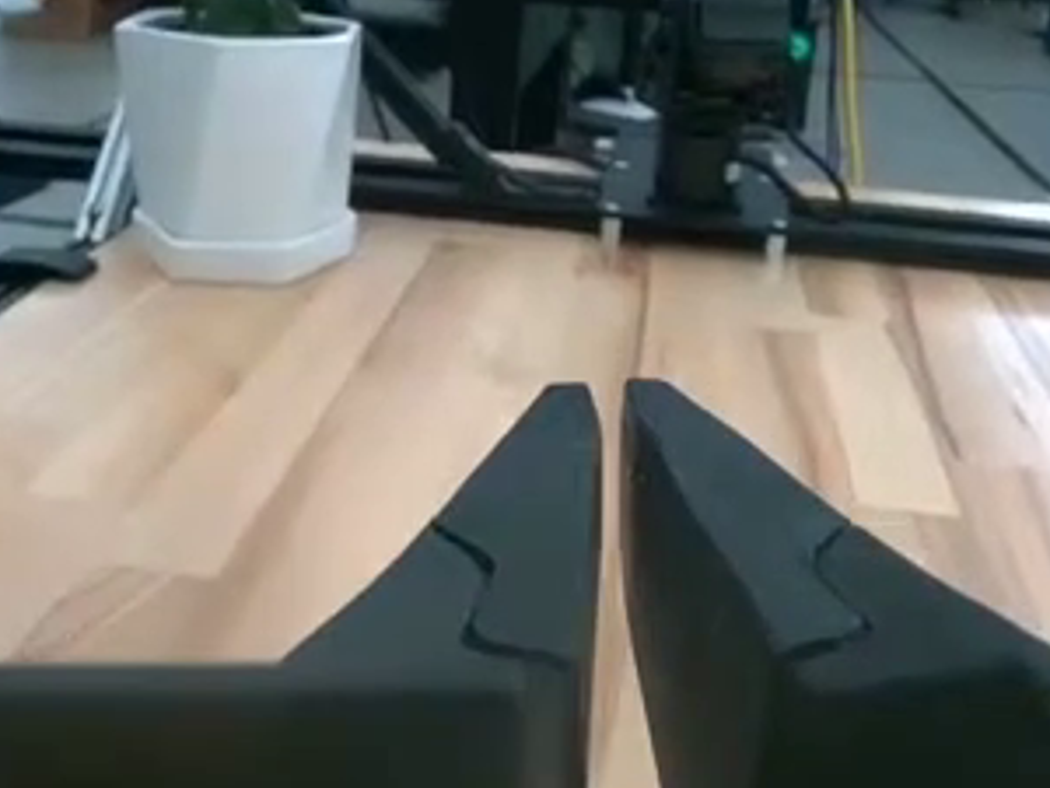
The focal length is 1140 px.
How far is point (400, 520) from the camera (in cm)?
43.2
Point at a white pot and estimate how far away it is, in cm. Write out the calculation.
Location: (239, 103)
Endpoints: (236, 40), (236, 281)
Span in pixels = 281 - 40 = 241 px
True span ≈ 13.8 cm
Depth = focal length × true span / span in pixels = 1140 × 13.8 / 241 = 65.3 cm
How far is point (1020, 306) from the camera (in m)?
0.685
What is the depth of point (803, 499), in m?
0.079
